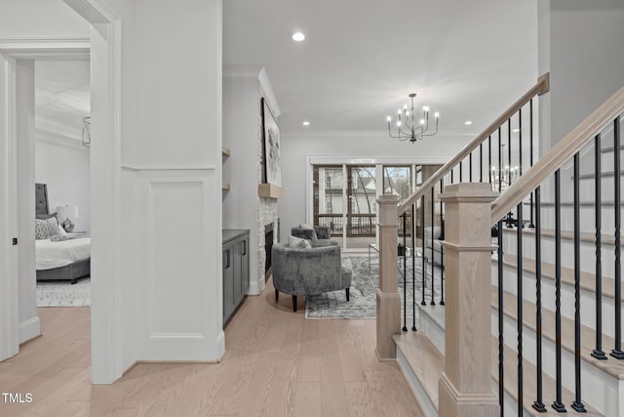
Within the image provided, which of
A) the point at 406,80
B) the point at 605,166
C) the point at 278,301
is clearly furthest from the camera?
the point at 406,80

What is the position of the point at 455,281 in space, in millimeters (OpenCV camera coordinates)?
(517, 263, 1127)

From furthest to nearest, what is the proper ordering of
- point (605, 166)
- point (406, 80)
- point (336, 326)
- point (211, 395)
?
point (406, 80), point (336, 326), point (605, 166), point (211, 395)

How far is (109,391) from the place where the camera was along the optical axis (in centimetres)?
189

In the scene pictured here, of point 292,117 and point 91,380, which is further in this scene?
point 292,117

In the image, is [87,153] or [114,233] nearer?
[114,233]

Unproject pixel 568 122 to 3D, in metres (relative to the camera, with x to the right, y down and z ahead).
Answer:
(1.92, -0.64, 2.34)

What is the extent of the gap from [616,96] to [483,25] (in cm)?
253

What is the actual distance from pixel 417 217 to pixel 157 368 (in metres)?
7.22

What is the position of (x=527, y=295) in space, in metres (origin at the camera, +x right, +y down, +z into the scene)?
(1.32, 0.53, 1.92)

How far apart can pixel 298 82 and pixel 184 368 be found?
3.76 m

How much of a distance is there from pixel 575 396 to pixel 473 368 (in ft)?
1.52

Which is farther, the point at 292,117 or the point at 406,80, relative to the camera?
the point at 292,117

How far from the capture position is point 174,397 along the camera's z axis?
1825 mm

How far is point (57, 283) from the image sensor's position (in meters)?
4.30

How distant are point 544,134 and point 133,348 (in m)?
3.43

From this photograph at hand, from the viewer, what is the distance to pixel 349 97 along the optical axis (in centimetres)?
505

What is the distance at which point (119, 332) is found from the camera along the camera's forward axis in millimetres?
2031

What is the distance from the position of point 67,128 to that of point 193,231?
5.86 m

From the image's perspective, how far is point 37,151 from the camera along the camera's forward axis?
6.25 metres

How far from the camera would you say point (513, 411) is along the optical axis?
4.22 feet

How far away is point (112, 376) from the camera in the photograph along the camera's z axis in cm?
197

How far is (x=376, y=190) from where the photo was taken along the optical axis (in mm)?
7516
